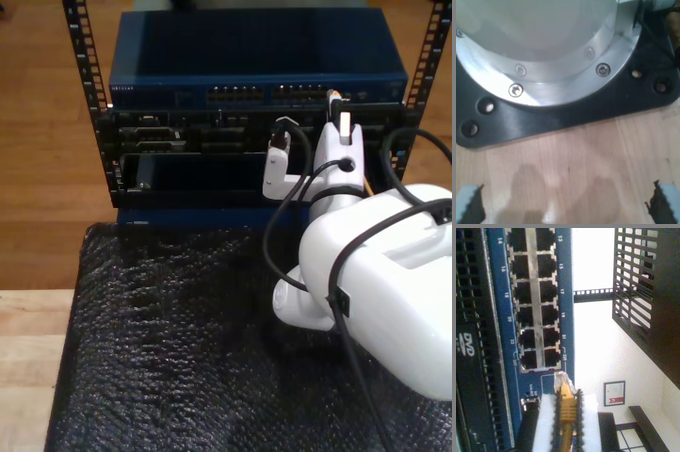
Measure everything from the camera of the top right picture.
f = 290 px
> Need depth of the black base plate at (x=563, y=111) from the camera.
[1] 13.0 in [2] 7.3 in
2
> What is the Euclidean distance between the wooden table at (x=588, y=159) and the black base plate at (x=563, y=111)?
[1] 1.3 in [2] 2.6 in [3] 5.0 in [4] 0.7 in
1
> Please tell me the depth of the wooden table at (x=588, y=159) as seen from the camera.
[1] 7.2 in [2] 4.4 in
1
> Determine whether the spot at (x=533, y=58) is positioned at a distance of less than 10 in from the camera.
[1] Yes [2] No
1
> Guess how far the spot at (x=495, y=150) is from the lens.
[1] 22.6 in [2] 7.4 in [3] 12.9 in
2
